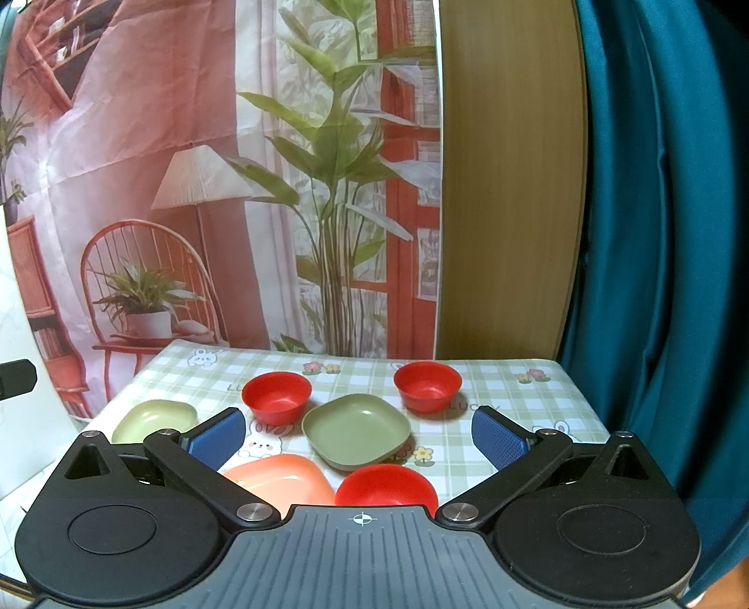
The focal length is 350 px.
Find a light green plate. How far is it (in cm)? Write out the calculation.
Pixel: (357, 430)
Endpoints: (314, 448), (401, 412)
Size in the image = sqrt((401 - 314)**2 + (448 - 412)**2) = 94 px
True size ~ 14.6 cm
Distance = focal length * true size / size in the image = 350 * 14.6 / 94 = 54.4 cm
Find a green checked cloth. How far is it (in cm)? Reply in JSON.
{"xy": [532, 392], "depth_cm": 61.6}
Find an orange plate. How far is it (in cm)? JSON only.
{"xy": [284, 480], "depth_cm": 43.4}
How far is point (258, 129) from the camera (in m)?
0.578
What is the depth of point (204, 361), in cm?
73.5
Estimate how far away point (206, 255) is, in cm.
71.2
